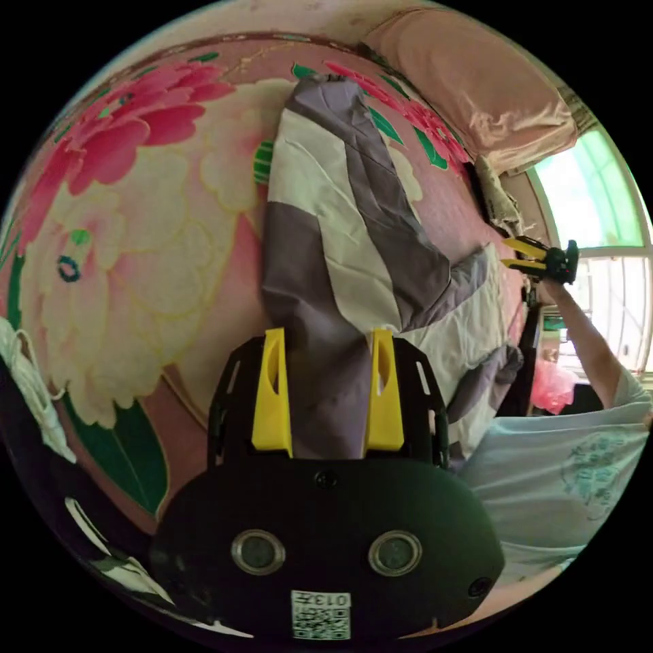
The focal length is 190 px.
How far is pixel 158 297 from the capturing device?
0.14 m

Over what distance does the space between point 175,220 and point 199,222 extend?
2.8cm

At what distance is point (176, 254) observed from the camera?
0.14 metres

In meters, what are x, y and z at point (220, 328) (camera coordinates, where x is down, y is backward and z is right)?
(-0.003, -0.162, -0.102)

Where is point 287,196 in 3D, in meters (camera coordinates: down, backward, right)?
(-0.147, -0.175, -0.045)

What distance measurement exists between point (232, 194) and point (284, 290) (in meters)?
0.13

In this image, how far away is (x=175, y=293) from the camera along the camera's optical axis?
5.64 inches

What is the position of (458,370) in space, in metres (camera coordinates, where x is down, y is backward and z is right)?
(0.074, -0.315, 0.250)

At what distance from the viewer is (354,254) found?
7.99 inches

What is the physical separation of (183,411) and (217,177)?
252 millimetres

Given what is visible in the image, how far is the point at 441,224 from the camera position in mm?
317

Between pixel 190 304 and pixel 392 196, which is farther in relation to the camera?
pixel 392 196

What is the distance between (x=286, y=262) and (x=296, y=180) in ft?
0.34

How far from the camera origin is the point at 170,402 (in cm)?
13.8

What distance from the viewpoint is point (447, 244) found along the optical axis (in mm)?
322

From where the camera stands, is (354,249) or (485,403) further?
(485,403)

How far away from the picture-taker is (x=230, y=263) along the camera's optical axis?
0.545ft

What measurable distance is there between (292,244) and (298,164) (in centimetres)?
11.2

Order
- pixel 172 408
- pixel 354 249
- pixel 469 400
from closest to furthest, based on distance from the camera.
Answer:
pixel 172 408 < pixel 354 249 < pixel 469 400

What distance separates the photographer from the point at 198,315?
154mm

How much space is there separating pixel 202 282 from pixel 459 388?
43.2 centimetres

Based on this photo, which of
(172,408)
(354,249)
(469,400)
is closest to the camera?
(172,408)

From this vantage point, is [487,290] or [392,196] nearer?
[392,196]
